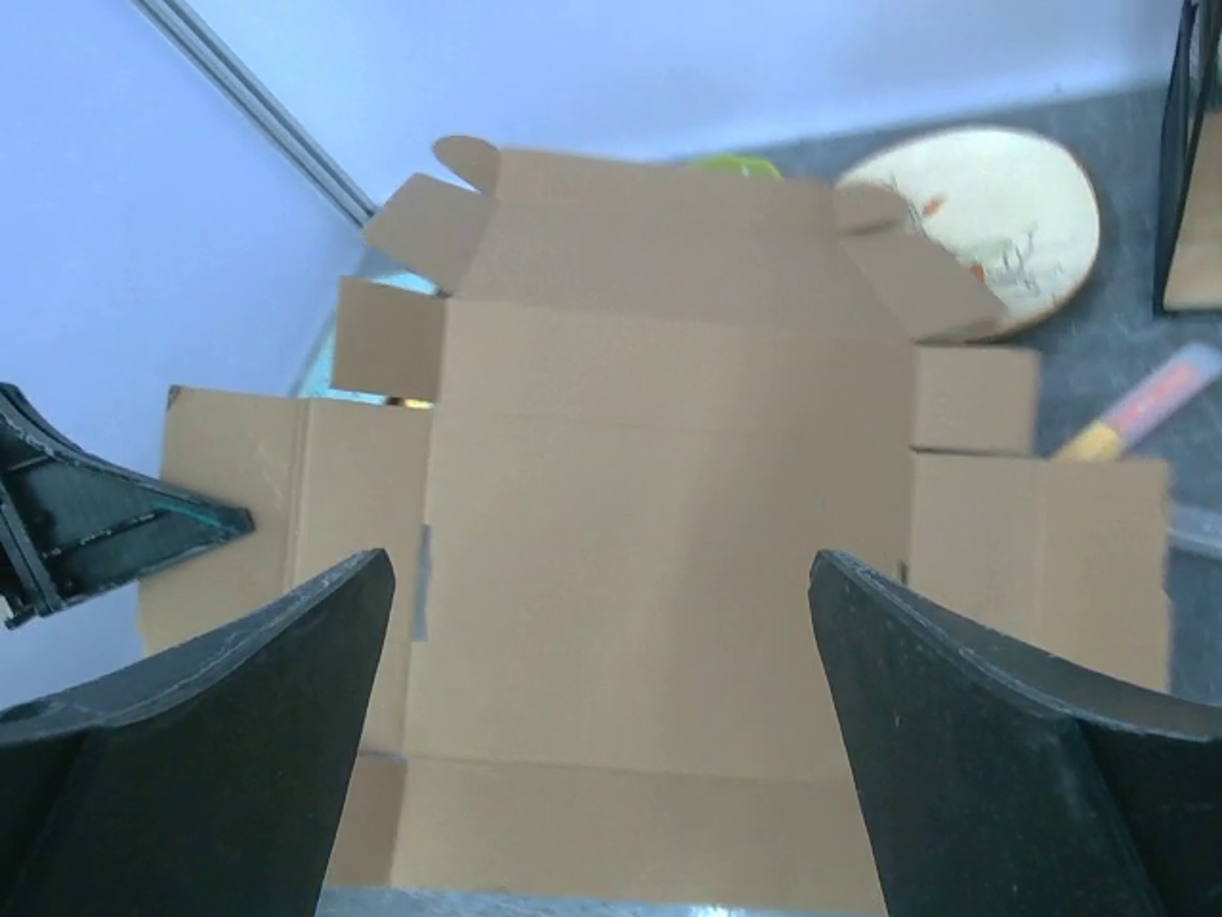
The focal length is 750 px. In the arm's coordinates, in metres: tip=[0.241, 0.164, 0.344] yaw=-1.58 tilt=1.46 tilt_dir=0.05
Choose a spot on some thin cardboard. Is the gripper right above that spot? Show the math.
Thin cardboard: at (325, 472)
Spot straight below the gripper: (881, 801)
Gap right in the picture ≈ -0.199 m
Gap up in the picture ≈ 0.132 m
Picture right, in the arm's axes = (cos(yaw), sin(yaw)) = (cos(-1.58), sin(-1.58)) = (-0.009, -1.000)
Picture up, in the arm's axes = (-sin(yaw), cos(yaw)) = (1.000, -0.009)
Move = gap right · picture right + gap up · picture up = -0.199 · (-0.009, -1.000) + 0.132 · (1.000, -0.009) = (0.134, 0.198) m
Target = tip + move = (0.241, 0.164) + (0.134, 0.198) = (0.375, 0.362) m
Distance to move = √(0.134² + 0.198²) = 0.239 m
Lined up (within 0.02 m)? 0.239 ≥ 0.02, so no
